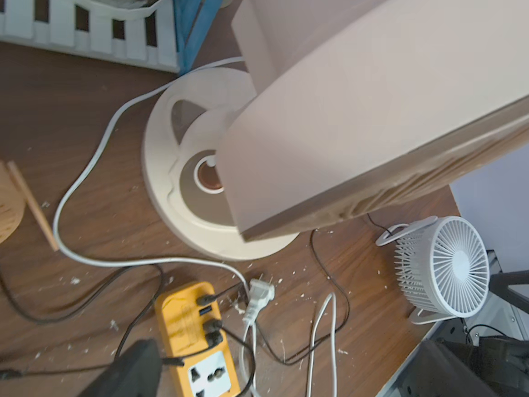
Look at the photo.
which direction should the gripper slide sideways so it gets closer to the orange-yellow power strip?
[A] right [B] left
[B] left
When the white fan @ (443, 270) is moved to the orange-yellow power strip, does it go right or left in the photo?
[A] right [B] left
[B] left
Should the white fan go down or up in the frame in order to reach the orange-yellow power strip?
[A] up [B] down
[B] down
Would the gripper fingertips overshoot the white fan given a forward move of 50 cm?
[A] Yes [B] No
[A] Yes
